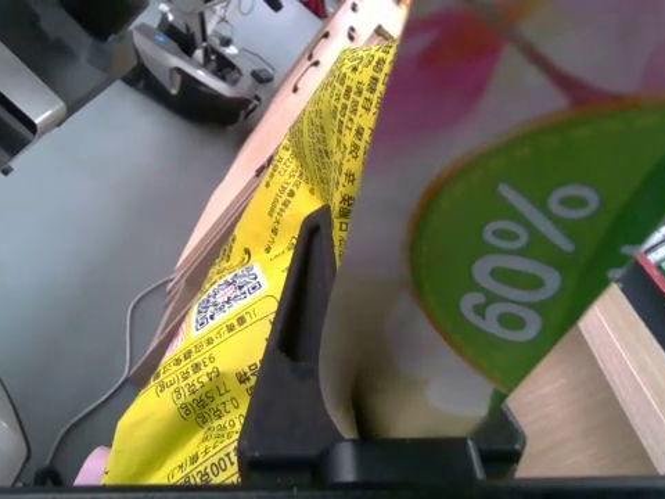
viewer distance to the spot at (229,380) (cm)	11
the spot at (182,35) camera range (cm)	210
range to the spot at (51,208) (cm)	128
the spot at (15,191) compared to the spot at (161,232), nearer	spot at (15,191)
